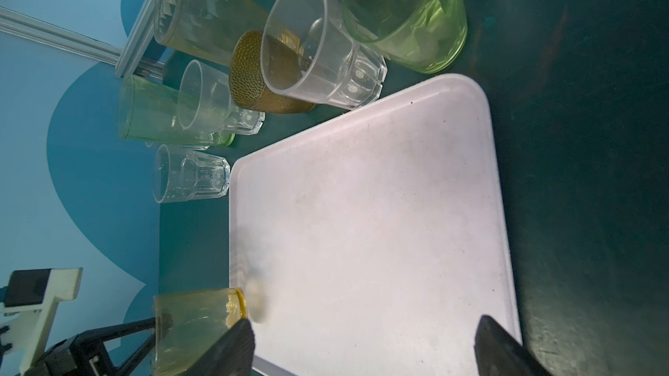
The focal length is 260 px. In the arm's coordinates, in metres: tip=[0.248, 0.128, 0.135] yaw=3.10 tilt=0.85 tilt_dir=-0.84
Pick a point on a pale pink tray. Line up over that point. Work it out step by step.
Pale pink tray: at (367, 231)
Where the gripper would land: (465, 278)
Gap right in the picture ~ -0.089 m
Gap up in the picture ~ 0.029 m
Picture right, in the arm's axes = (cos(yaw), sin(yaw)) = (cos(3.10), sin(3.10)) = (-0.999, 0.042)
Picture up, in the arm's axes = (-sin(yaw), cos(yaw)) = (-0.042, -0.999)
Move = gap right * picture right + gap up * picture up = -0.089 * (-0.999, 0.042) + 0.029 * (-0.042, -0.999) = (0.088, -0.033) m
Goal = tip + move = (0.248, 0.128) + (0.088, -0.033) = (0.336, 0.095) m
Distance to move = sqrt(0.088**2 + (-0.033)**2) = 0.094 m
Lined up to begin with (within 0.02 m)? 0.094 >= 0.02, so no
